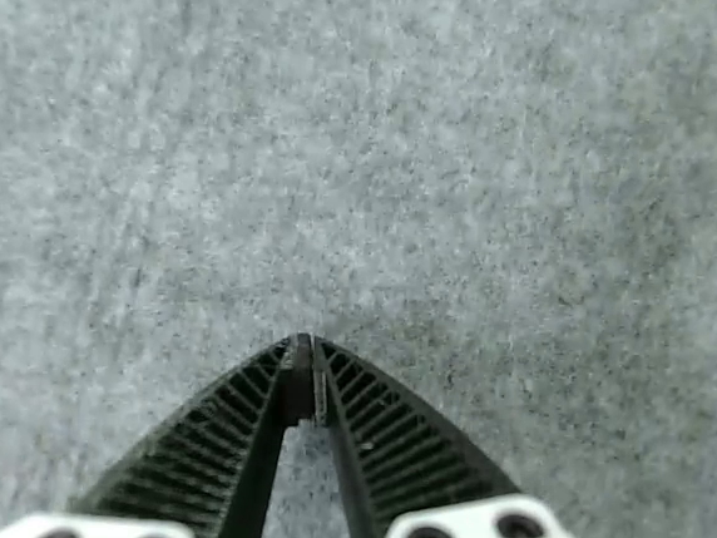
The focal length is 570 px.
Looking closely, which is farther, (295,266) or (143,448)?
(295,266)

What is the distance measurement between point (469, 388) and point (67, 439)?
0.10m

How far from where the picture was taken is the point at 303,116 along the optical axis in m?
0.14

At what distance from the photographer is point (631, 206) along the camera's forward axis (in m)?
0.14

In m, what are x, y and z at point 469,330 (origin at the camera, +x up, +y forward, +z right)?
(-0.014, 0.134, 0.026)

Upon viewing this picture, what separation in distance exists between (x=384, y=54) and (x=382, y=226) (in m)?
0.04

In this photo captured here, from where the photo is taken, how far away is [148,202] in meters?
0.14

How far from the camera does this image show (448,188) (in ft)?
0.45

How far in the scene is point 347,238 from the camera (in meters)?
0.14

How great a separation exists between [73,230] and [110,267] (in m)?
0.01

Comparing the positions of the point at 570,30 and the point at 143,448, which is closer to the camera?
the point at 143,448

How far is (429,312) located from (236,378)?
48 millimetres

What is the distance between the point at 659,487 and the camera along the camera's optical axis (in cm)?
13.2

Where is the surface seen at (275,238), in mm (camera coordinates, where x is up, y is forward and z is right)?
(7, 135, -20)

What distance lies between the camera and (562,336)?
5.29 inches

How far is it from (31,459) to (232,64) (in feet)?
0.35

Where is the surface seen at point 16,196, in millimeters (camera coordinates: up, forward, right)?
(18, 137, -84)

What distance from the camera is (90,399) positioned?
5.26 inches

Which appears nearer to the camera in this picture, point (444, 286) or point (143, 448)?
point (143, 448)

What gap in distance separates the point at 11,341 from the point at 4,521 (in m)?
0.04

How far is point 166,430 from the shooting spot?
93mm
